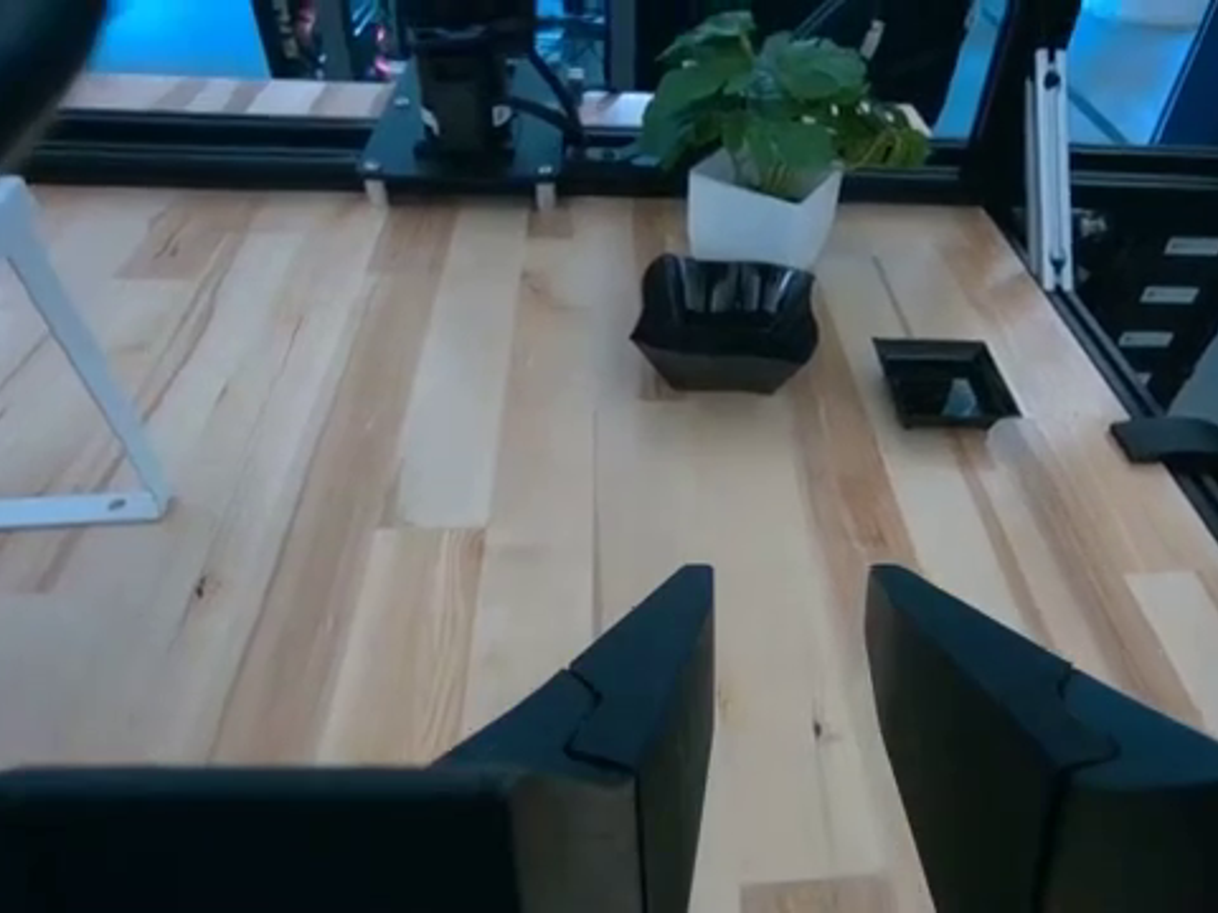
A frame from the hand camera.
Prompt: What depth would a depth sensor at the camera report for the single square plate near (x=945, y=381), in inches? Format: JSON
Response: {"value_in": 16.8}

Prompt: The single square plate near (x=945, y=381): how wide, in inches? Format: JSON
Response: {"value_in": 2.4}

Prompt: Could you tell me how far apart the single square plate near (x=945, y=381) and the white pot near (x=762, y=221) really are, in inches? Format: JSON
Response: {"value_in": 5.1}

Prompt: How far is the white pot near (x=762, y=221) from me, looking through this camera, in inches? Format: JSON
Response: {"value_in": 17.4}

